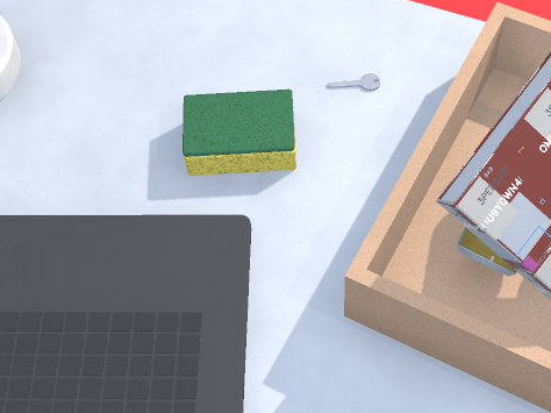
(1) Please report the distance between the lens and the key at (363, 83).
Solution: 92.8 cm
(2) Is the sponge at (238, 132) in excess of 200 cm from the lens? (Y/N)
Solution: N
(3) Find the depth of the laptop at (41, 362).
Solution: 79.5 cm
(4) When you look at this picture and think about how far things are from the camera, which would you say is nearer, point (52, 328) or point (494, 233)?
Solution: point (494, 233)
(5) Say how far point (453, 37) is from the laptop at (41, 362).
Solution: 48.5 cm
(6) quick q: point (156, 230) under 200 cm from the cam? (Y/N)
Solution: Y
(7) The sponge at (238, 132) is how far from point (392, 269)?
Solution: 17.9 cm
